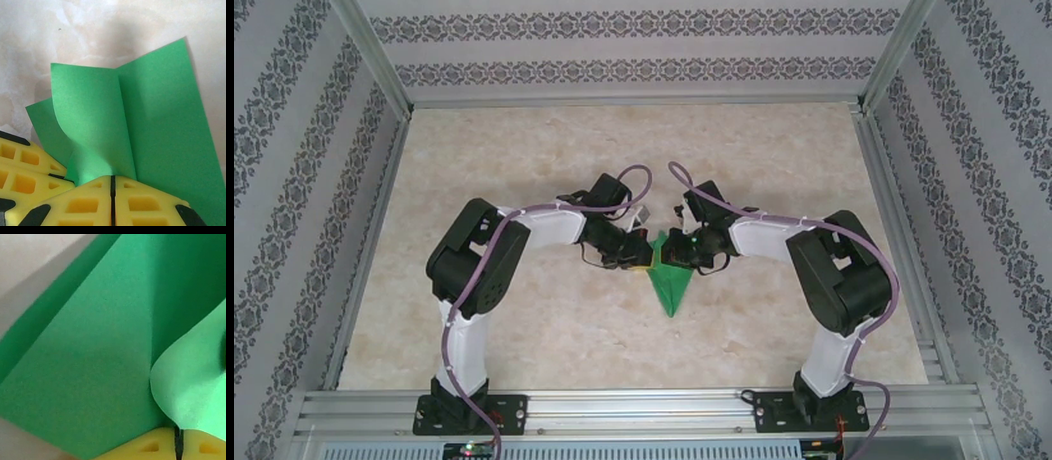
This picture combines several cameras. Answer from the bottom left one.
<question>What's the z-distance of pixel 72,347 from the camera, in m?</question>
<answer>0.070 metres.</answer>
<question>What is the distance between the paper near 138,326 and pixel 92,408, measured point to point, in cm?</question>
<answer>2.0 centimetres.</answer>
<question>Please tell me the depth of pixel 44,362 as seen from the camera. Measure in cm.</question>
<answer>6.8 centimetres.</answer>
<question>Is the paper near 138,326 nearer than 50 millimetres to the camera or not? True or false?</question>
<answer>False.</answer>
